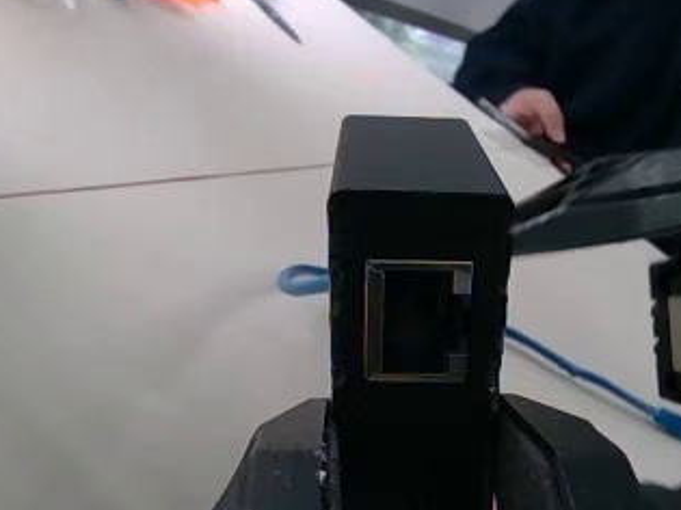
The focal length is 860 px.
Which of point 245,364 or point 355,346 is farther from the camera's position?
point 245,364

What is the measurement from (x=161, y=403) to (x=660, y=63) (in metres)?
0.933

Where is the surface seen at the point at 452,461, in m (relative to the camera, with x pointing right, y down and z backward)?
(0.013, 0.024, -0.096)

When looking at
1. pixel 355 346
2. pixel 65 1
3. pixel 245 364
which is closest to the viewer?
pixel 355 346

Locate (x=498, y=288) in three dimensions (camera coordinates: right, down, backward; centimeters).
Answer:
(1.7, 0.4, -9.5)

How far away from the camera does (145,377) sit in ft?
0.880

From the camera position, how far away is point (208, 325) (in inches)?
12.07

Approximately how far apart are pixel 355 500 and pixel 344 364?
16mm

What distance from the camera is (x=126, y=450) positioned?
238 millimetres

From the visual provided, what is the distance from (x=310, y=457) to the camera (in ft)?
0.269

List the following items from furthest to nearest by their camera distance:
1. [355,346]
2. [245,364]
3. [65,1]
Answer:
[65,1]
[245,364]
[355,346]

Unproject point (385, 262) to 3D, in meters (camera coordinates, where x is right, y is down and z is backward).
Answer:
(0.005, 0.001, -0.093)

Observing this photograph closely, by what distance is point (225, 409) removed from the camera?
0.896ft

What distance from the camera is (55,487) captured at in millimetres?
215

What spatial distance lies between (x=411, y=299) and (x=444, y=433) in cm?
1.6

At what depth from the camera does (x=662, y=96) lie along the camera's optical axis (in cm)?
102.9

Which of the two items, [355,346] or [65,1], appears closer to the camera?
[355,346]

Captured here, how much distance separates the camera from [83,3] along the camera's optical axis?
0.505 meters

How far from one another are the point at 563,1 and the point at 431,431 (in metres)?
1.129

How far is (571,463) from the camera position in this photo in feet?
0.258

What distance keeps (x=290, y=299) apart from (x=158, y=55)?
0.211 m
